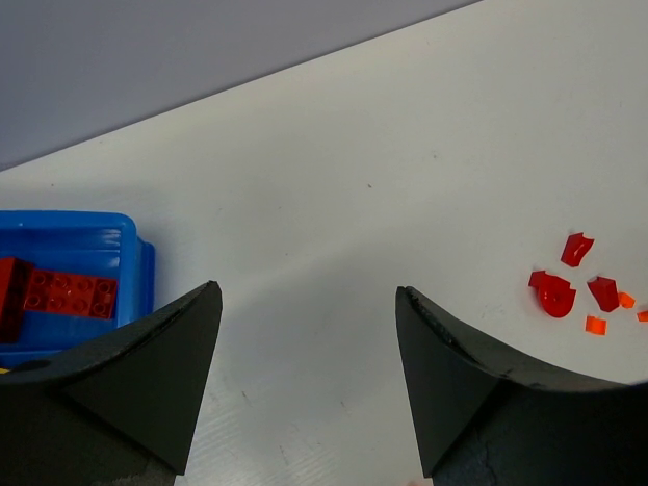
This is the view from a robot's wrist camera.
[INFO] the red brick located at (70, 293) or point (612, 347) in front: The red brick located at (70, 293)
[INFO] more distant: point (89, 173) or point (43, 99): Point (89, 173)
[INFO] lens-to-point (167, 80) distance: 34.6 centimetres
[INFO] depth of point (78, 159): 35.8 centimetres
